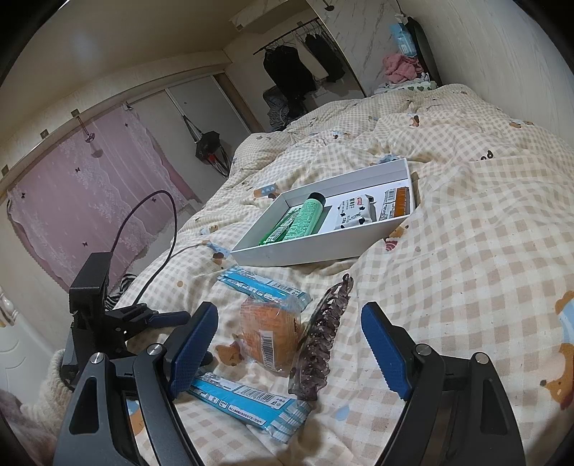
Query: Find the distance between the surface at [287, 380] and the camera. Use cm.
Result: 16.0
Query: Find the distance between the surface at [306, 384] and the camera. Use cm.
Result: 13.6
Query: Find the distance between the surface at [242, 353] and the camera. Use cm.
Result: 21.9
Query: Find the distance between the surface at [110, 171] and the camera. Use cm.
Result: 121.1
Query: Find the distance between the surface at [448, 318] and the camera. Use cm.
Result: 8.5
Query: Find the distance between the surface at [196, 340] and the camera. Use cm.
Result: 8.2
